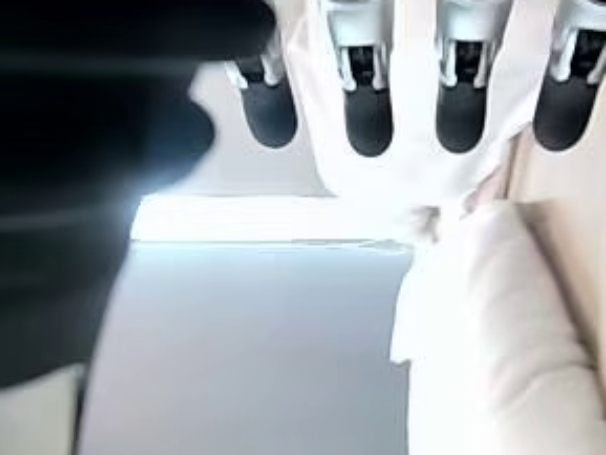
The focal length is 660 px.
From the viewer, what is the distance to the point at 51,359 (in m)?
0.069

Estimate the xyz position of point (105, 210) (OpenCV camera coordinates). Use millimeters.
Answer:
(-18, -2, 65)

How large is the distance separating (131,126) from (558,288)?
602 mm

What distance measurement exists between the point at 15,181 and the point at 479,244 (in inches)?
25.91

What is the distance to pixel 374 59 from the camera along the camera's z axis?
0.526 feet

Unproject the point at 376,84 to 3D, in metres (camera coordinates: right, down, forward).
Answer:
(0.019, -0.036, 0.168)

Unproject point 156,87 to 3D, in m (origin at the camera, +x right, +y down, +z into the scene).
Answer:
(-0.014, -0.013, 0.065)

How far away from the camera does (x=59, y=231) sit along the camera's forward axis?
6.3 centimetres

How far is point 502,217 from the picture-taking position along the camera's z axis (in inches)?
27.31

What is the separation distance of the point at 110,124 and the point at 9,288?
1.8 centimetres

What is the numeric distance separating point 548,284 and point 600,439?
6.89 inches

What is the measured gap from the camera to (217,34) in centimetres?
6.6

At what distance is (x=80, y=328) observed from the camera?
0.229 feet

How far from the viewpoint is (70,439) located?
76mm

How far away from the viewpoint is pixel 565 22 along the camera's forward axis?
12.6 centimetres

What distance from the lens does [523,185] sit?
2.332ft
